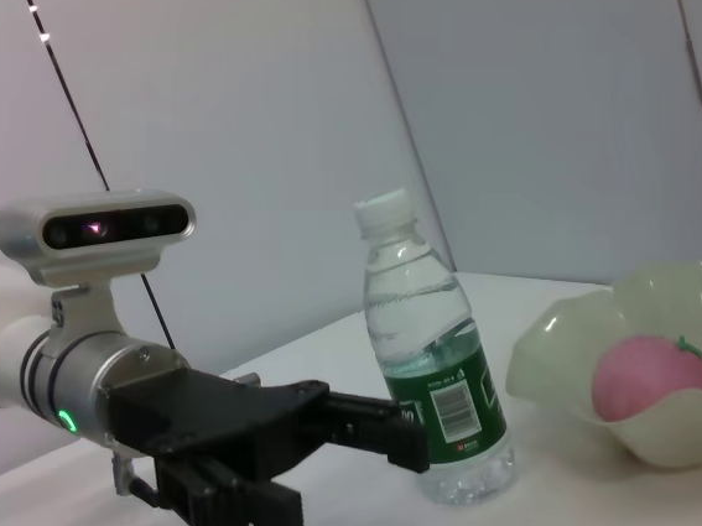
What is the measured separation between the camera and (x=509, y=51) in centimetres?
69.9

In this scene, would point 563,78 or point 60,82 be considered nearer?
point 563,78

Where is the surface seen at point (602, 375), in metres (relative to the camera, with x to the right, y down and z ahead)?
(0.136, 0.061, 0.405)

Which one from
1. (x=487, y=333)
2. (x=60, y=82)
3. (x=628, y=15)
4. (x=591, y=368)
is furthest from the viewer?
(x=60, y=82)

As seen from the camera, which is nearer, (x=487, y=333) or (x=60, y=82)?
(x=487, y=333)

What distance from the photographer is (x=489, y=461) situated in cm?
41.4

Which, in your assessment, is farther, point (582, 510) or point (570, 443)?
point (570, 443)

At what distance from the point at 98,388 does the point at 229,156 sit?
51.9 cm

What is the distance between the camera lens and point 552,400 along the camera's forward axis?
41.3 cm

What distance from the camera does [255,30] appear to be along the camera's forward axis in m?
0.841

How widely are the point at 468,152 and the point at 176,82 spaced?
0.325m

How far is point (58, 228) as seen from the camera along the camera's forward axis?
35.3 cm

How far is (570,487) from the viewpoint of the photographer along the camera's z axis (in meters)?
0.402

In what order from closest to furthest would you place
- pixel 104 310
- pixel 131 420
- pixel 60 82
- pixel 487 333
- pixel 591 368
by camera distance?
pixel 131 420 < pixel 104 310 < pixel 591 368 < pixel 487 333 < pixel 60 82

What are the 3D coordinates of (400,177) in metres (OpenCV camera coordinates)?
(0.060, -0.104, 0.909)

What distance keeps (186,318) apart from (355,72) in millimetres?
346

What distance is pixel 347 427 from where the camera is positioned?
0.338 metres

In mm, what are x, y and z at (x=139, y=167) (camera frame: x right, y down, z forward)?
(-228, -103, 818)

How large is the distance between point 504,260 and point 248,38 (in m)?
0.376

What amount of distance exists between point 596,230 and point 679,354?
310mm

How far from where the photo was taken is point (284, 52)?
2.798 feet

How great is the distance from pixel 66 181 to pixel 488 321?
457mm

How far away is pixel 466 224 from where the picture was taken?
0.872 m
